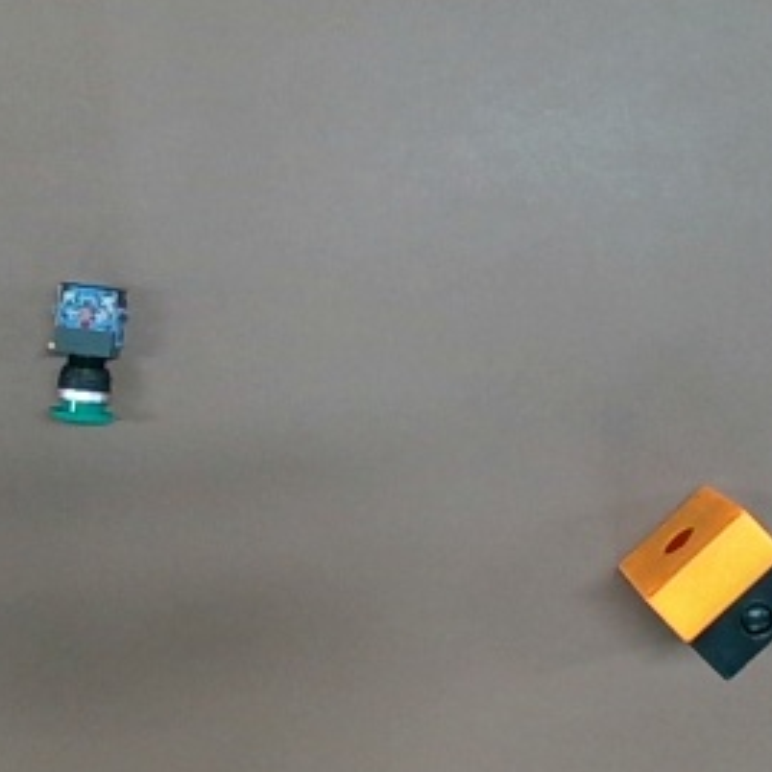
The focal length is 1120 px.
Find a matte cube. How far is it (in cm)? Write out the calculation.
Position in the image: (715, 574)
Opposite edges: (667, 521), (771, 637)
Size in the image = √((771 − 667)² + (637 − 521)²) = 156 px
Real size ≈ 8.8 cm
Distance from the camera = focal length × real size ÷ size in the image = 1120 × 8.8 ÷ 156 = 63.2 cm
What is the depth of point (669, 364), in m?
0.65
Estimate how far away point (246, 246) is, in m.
0.64
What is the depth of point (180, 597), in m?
0.68
